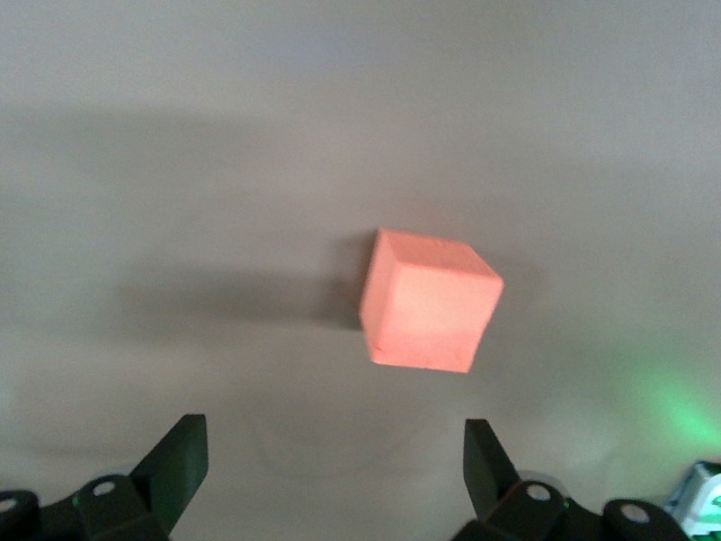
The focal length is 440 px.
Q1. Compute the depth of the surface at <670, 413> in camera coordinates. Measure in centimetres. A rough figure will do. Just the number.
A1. 37

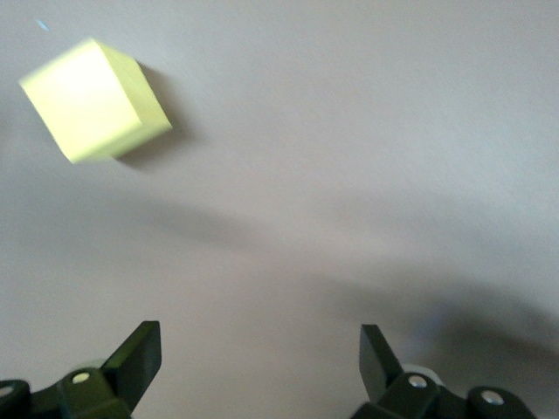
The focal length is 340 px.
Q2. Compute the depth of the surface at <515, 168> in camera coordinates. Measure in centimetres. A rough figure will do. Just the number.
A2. 29

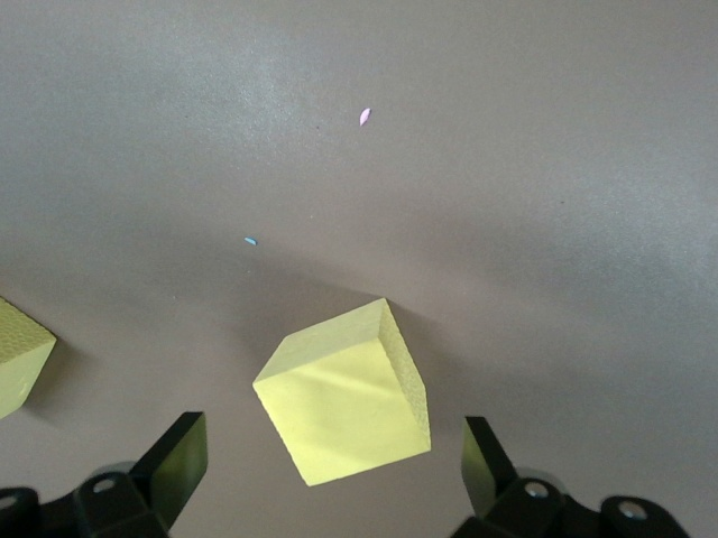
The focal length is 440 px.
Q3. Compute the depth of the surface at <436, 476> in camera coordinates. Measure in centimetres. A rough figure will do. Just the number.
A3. 27

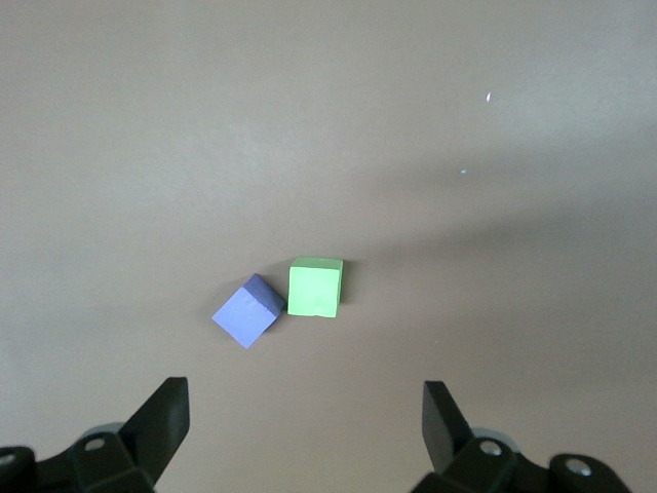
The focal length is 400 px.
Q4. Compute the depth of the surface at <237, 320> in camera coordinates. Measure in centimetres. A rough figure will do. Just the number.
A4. 50

